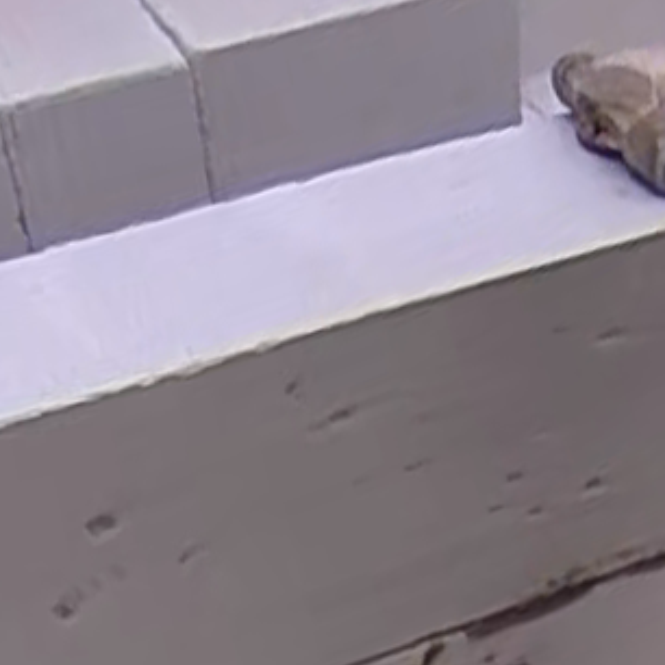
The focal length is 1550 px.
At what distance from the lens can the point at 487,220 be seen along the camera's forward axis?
621mm

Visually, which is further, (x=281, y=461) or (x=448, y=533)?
(x=448, y=533)

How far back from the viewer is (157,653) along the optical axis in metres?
0.643

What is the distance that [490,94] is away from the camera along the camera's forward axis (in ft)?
2.923

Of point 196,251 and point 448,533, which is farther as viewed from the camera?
point 448,533

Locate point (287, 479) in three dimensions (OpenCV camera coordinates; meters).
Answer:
(-0.018, 0.058, 0.615)

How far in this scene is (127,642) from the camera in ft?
2.076

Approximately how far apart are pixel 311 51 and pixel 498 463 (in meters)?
0.265

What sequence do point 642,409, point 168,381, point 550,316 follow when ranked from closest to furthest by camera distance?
point 168,381 → point 550,316 → point 642,409

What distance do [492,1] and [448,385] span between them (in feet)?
1.026

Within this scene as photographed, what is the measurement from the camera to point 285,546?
63.7 cm

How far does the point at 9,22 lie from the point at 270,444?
373 mm

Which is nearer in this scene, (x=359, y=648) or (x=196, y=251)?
(x=196, y=251)

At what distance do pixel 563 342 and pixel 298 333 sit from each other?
0.398 ft

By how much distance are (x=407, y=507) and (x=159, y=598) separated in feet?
0.362

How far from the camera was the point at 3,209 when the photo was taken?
783 millimetres

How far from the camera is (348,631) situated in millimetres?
685

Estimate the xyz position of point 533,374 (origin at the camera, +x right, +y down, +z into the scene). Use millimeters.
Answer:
(83, 17, 634)

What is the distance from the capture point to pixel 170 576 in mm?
620

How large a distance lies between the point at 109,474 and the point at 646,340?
9.17 inches

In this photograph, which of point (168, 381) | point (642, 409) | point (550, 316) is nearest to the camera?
point (168, 381)

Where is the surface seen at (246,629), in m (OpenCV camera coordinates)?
(-0.036, 0.126, 0.656)

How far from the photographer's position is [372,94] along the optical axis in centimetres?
84.4
